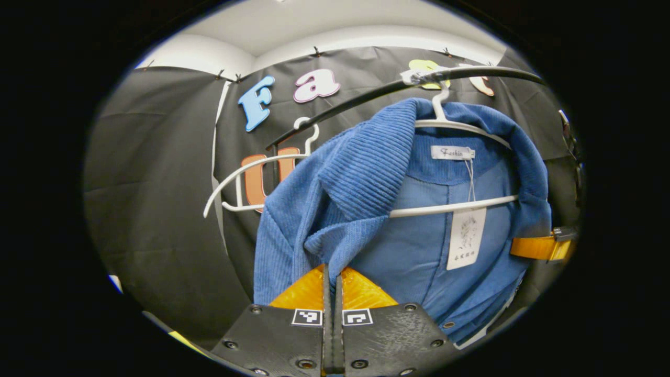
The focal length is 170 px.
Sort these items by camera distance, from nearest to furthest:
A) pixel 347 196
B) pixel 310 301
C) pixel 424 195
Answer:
pixel 310 301
pixel 347 196
pixel 424 195

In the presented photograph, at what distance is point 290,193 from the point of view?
14.0cm

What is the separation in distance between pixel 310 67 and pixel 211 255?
1.08 meters

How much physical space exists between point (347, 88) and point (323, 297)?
0.72 metres

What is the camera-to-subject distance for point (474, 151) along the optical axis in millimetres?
123

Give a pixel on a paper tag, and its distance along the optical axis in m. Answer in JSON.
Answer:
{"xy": [466, 238], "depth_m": 0.129}

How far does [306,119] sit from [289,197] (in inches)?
8.33

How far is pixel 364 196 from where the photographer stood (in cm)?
11.0

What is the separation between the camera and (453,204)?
0.12 m

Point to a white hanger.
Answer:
(449,206)

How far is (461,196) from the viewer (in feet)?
0.43

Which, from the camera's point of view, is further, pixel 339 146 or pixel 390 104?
pixel 390 104

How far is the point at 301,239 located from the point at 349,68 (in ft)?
2.59

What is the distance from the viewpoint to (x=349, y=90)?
55.1cm

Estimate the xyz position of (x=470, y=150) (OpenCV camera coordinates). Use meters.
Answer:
(0.140, -0.049, 0.125)

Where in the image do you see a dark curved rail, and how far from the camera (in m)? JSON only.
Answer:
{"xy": [366, 94], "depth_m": 0.182}

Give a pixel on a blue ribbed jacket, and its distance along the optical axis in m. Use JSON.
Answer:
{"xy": [360, 173], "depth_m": 0.112}

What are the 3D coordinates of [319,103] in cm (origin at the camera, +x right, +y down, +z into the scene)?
(-6.0, -39.6, 57.6)

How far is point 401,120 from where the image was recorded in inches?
4.43

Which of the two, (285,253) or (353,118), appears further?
(353,118)

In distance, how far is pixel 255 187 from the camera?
2.073 ft
